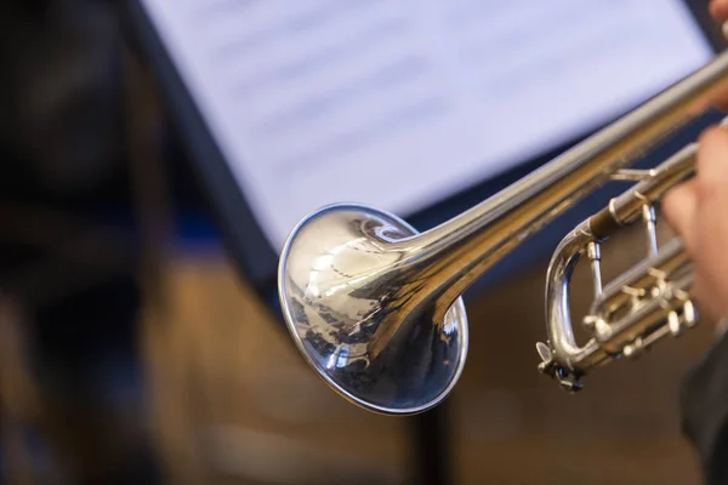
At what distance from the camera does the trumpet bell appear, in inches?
~27.7 in.
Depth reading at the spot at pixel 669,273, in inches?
~27.6 in.
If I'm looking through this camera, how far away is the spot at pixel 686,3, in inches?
~32.8 in.
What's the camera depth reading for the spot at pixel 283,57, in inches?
~32.5 in.
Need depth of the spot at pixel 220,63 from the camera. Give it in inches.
~32.4 in.
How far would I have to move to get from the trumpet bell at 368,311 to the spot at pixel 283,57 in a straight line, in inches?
~7.9 in.
